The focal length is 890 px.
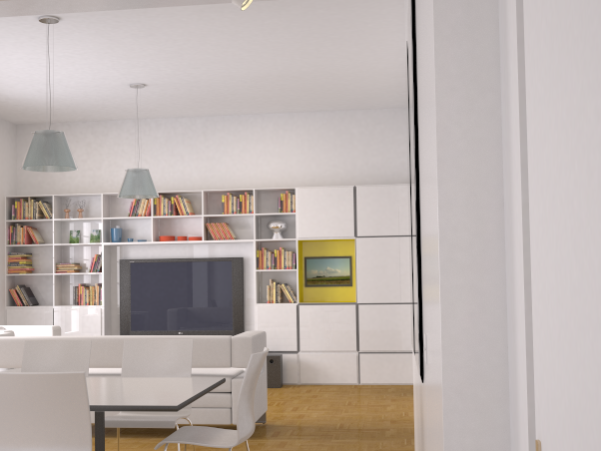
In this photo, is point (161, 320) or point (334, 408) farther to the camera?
point (161, 320)

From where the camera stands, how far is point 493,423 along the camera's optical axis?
2221mm

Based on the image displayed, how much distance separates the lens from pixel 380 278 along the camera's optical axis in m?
11.0

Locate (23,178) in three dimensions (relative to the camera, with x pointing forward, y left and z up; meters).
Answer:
(11.98, 3.79, 0.65)

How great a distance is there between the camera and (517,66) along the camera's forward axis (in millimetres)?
1746

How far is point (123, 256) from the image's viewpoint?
11.7m

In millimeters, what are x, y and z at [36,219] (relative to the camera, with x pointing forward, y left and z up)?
(11608, 3503, 86)

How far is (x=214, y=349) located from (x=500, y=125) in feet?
17.6

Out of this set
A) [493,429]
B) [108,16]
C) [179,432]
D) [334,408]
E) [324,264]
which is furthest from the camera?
[324,264]

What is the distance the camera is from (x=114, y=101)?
1063cm

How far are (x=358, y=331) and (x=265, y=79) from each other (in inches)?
134

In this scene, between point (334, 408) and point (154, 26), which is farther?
point (334, 408)

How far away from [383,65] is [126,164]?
424 cm

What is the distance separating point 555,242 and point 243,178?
33.9 ft

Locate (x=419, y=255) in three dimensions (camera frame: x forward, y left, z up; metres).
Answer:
(3.72, -0.50, -0.13)

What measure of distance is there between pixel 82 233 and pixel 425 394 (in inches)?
352

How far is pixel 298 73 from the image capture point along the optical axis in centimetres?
942

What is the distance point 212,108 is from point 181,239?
68.4 inches

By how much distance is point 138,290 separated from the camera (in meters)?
11.5

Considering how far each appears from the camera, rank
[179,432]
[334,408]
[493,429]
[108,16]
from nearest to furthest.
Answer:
1. [493,429]
2. [179,432]
3. [108,16]
4. [334,408]

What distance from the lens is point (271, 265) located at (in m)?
11.2

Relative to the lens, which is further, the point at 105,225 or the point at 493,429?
the point at 105,225

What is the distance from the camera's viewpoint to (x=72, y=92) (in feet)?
33.0
